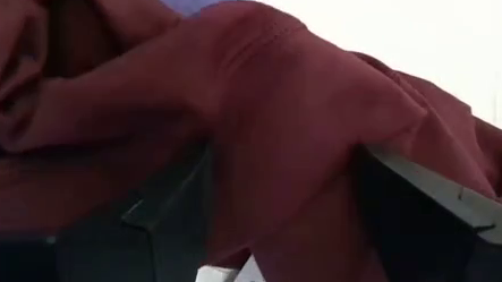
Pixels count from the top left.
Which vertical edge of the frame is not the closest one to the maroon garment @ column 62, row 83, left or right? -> right
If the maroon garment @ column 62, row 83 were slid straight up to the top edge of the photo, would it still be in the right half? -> no
